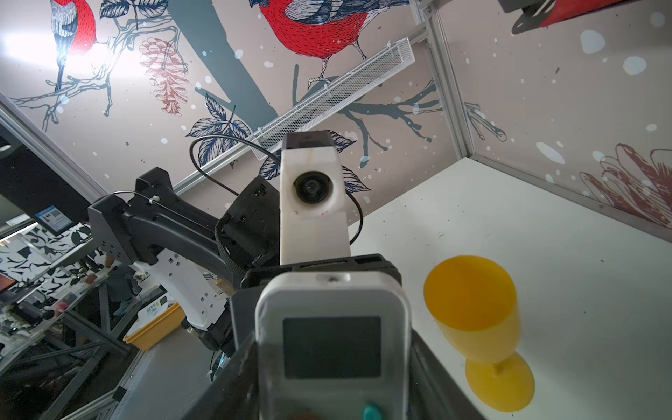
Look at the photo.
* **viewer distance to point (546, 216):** 44 cm
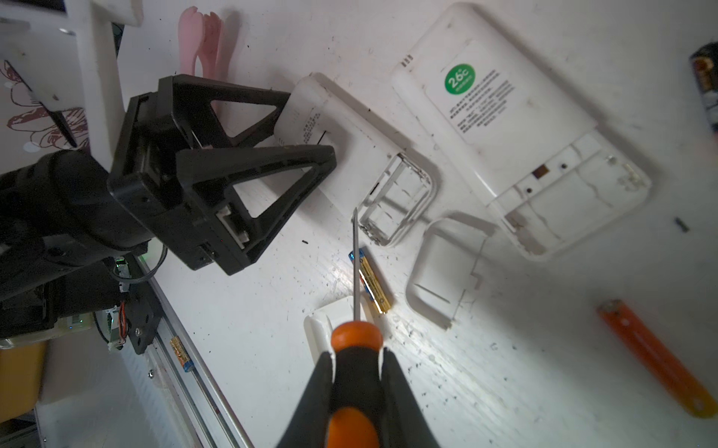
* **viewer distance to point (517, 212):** 12 cm
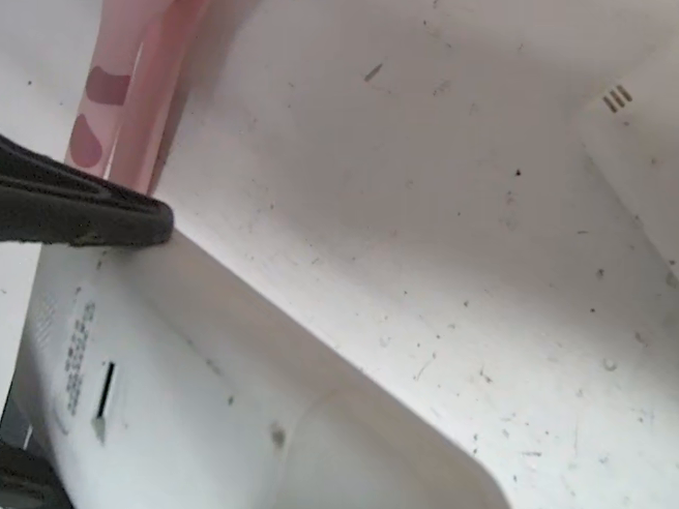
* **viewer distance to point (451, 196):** 23 cm
